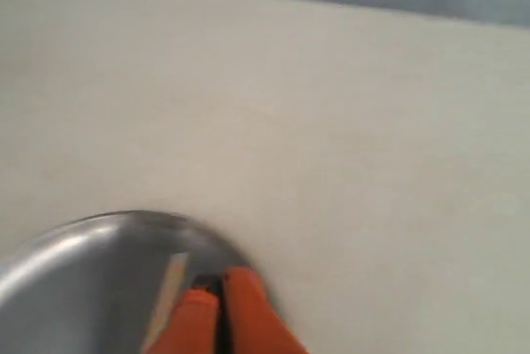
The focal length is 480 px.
### The blurred stick at (168,289) within 46 cm of the fingers' ends? Answer yes or no.
yes

